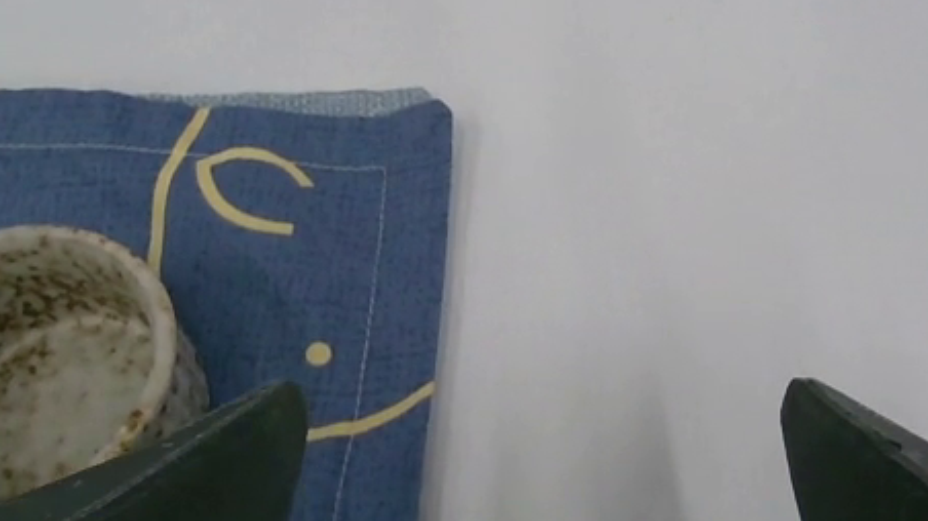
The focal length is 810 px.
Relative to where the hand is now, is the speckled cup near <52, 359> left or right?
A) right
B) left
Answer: B)
